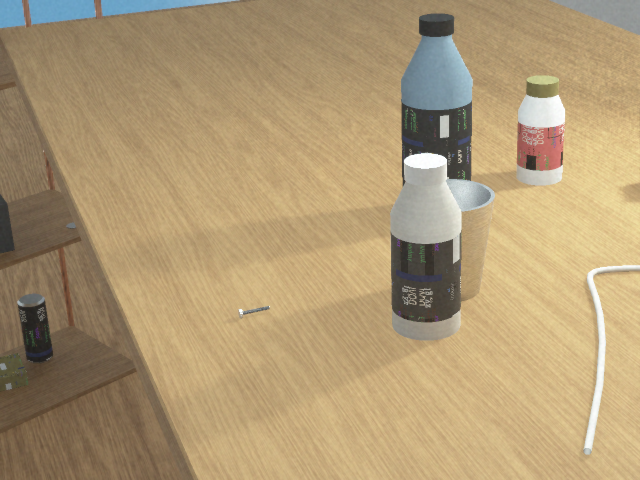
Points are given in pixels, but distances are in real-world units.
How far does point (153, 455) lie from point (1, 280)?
862 mm

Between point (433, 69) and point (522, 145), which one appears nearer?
point (433, 69)

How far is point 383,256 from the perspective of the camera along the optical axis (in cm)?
98.9

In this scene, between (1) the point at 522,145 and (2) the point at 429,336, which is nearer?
(2) the point at 429,336

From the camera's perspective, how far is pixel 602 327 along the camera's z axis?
851 mm

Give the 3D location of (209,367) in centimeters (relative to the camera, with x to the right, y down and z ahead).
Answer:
(-7.8, 9.0, 83.1)

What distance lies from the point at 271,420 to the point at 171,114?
0.676 meters

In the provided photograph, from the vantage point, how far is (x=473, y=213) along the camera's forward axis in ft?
2.853

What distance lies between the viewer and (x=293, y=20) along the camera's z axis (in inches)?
69.75

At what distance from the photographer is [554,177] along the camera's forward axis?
1.121 m

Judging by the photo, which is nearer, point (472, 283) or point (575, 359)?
point (575, 359)

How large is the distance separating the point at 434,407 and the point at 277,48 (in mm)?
942

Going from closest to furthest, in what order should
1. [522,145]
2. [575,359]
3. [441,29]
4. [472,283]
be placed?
[575,359] < [472,283] < [441,29] < [522,145]

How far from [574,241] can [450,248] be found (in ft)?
0.695

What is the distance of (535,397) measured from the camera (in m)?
0.777

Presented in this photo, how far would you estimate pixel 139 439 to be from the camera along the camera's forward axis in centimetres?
210.2

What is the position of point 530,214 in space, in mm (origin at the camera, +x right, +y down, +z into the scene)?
(189, -23, 1058)

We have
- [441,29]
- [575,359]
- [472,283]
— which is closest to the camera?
[575,359]

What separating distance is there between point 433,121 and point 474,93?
1.342 feet

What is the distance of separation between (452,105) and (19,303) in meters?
1.498

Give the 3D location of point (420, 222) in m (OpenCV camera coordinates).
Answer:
(0.070, -0.012, 0.817)

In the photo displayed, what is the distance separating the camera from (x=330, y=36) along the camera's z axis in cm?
167.4

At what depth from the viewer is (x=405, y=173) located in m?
0.823
